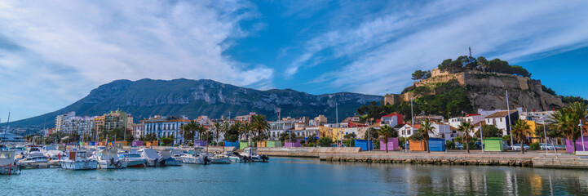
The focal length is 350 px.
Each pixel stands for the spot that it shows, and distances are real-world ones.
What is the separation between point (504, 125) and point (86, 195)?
84.0 meters

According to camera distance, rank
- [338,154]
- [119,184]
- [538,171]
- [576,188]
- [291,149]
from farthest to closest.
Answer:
[291,149]
[338,154]
[538,171]
[119,184]
[576,188]

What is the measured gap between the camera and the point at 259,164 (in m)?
51.5

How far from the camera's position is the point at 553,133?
60.2m

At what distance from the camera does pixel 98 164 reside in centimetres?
4256

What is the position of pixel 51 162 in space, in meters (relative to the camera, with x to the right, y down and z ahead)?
(-30.62, 8.20, 43.72)

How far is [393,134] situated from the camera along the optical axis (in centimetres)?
7694

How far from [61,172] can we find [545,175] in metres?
49.1

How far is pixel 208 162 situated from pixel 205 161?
2.13 feet

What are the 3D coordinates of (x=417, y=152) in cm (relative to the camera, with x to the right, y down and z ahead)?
(1920, 845, 5391)

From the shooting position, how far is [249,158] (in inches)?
2186

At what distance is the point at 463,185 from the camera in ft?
88.1

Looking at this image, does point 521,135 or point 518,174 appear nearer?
point 518,174

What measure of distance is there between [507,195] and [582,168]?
1880 cm

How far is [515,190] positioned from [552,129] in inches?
1886

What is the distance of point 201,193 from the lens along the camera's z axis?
25.5 metres

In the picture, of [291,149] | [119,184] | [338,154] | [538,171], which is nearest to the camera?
[119,184]

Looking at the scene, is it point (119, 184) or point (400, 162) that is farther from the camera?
point (400, 162)

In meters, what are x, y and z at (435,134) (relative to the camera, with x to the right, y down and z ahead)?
(32.54, 8.37, 79.75)

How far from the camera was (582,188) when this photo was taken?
79.7ft

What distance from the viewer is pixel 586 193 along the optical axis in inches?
888

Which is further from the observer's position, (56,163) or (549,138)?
(549,138)

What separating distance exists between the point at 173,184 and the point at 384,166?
27072 mm
